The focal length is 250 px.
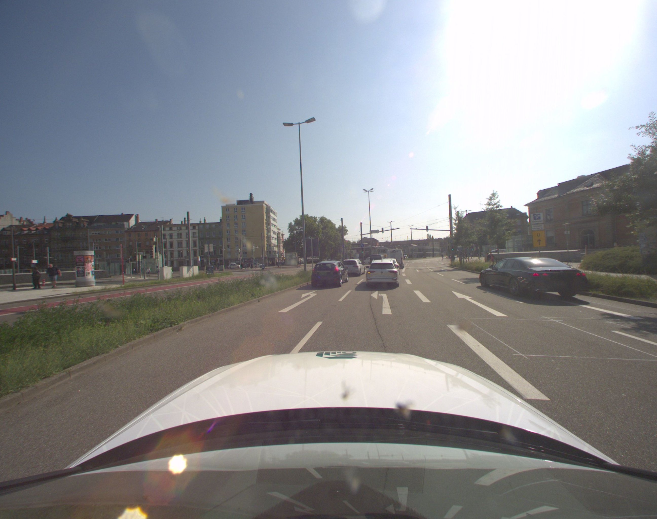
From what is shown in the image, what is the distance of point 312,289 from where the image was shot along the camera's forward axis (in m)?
12.6

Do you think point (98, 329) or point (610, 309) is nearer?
point (98, 329)

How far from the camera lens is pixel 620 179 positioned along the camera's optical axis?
7896 mm

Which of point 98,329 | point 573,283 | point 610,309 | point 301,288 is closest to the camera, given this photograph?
point 98,329

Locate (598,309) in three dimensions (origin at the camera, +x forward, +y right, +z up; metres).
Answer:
(6.69, 7.22, -1.39)

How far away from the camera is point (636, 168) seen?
7375mm

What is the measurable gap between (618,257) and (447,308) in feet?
51.9

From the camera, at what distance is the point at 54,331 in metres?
3.92

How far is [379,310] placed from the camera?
7.18m

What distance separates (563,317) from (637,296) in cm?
443

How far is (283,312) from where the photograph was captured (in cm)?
721

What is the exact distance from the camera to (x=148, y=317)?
5527mm

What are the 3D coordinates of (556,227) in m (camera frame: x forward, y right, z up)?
(45.67, 41.50, 5.67)

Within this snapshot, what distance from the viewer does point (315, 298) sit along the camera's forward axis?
9.56 meters

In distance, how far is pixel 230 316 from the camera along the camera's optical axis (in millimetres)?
6778

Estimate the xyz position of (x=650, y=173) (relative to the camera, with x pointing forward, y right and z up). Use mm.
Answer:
(7541, 9742, 2543)

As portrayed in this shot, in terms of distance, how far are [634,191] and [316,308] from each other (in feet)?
33.3

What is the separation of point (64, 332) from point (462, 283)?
15542 mm

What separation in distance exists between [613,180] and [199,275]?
26.7 metres

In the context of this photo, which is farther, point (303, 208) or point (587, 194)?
point (303, 208)

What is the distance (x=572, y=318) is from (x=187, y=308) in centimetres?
948

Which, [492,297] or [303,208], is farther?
[303,208]

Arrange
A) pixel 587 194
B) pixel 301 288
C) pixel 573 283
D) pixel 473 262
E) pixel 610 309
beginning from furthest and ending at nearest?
pixel 473 262 > pixel 301 288 > pixel 587 194 > pixel 573 283 > pixel 610 309
